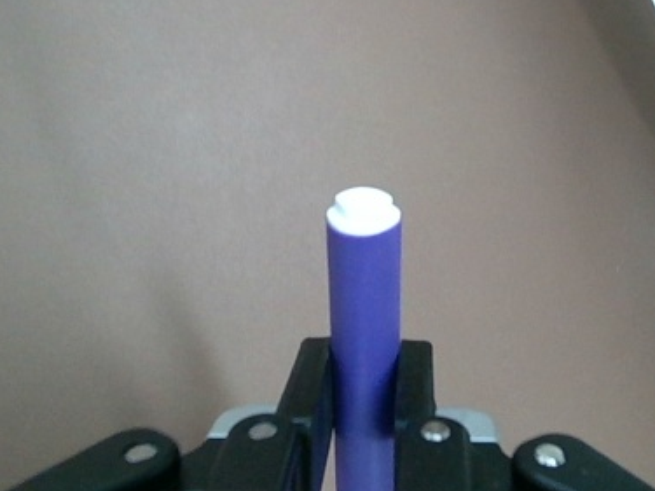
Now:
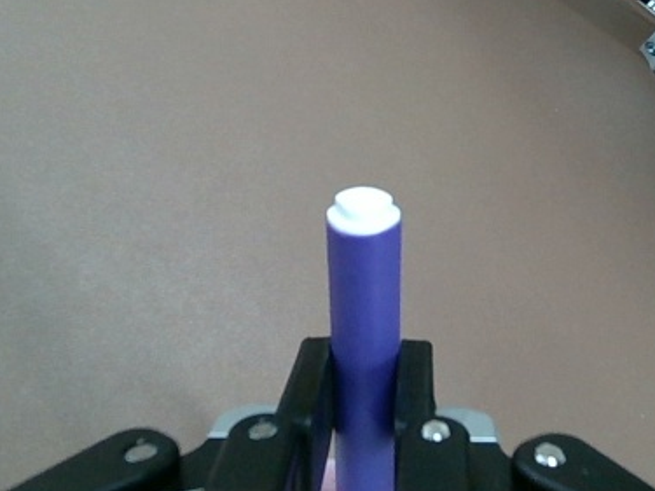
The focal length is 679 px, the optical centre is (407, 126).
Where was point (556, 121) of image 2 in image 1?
[612, 282]
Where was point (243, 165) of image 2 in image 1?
[320, 266]
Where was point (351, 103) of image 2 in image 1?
[431, 225]
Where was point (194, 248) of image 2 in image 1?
[260, 336]
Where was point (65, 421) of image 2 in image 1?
hidden
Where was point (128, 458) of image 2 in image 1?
on the gripper
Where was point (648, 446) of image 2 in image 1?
out of view
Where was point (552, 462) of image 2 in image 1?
on the gripper
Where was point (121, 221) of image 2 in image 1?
[207, 297]
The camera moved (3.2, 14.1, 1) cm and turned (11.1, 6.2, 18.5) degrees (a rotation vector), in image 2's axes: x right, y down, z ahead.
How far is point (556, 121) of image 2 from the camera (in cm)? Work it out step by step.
In image 1: (612, 282)
Lens distortion: small
Corrected for the turn = (612, 282) rotated by (-11.1, -6.2, -18.5) degrees = (605, 354)
Parallax in y = 354 - 121 = 233 px
Pixels from centre = 354 - 126 = 228 px
Depth = (focal length * move down - pixels from centre * move ahead) / parallax = (679 * 14.1 - 228 * 1) / 233 = (9573.9 - 228) / 233 = 9345.9 / 233 = 40.1 cm
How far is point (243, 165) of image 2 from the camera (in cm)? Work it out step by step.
In image 1: (320, 266)
Lens distortion: small
Corrected for the turn = (320, 266) rotated by (-11.1, -6.2, -18.5) degrees = (313, 447)
Parallax in y = 447 - 165 = 282 px
Pixels from centre = 447 - 126 = 321 px
Depth = (focal length * move down - pixels from centre * move ahead) / parallax = (679 * 14.1 - 321 * 1) / 282 = (9573.9 - 321) / 282 = 9252.9 / 282 = 32.8 cm
